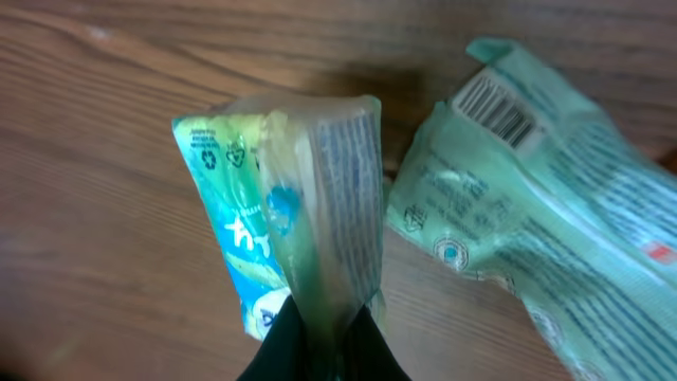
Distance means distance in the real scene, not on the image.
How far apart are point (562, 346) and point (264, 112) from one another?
11.0 centimetres

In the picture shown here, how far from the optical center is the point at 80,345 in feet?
0.966

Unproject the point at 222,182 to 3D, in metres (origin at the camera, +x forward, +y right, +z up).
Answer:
(0.084, -0.028, 0.002)

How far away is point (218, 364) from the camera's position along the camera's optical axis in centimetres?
24.2

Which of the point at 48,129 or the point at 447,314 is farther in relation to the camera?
the point at 48,129

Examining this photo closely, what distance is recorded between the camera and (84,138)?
7.79 inches

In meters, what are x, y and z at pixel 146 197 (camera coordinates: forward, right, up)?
(0.200, -0.111, -0.005)

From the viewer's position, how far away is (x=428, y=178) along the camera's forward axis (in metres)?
0.121

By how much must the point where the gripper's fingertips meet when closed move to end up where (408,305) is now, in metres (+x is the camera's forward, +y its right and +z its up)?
(0.077, 0.037, -0.023)

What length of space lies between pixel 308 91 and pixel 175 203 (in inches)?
4.18

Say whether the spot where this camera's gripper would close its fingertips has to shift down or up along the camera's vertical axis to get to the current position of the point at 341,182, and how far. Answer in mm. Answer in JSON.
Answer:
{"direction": "up", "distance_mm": 36}

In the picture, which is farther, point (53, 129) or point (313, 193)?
point (53, 129)

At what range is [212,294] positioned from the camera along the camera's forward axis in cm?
21.5

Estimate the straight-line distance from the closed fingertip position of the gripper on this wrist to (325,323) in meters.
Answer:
0.021

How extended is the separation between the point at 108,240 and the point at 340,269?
8.48 inches

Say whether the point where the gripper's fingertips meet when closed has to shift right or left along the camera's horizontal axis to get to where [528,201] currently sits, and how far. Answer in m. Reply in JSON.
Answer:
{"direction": "right", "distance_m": 0.061}

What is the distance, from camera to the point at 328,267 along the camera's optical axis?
0.241 feet

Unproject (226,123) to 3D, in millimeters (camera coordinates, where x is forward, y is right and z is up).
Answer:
(76, -24, 15)

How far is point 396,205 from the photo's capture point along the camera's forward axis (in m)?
0.130

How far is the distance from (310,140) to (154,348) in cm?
26.9

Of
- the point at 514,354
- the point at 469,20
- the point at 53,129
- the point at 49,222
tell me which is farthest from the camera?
the point at 49,222

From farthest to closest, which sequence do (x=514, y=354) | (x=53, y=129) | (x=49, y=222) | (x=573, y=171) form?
1. (x=49, y=222)
2. (x=53, y=129)
3. (x=514, y=354)
4. (x=573, y=171)

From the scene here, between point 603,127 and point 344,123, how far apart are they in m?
0.078

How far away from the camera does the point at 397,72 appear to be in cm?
13.2

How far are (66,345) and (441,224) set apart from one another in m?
0.355

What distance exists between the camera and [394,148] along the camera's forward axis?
143 mm

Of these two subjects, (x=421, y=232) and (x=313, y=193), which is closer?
(x=313, y=193)
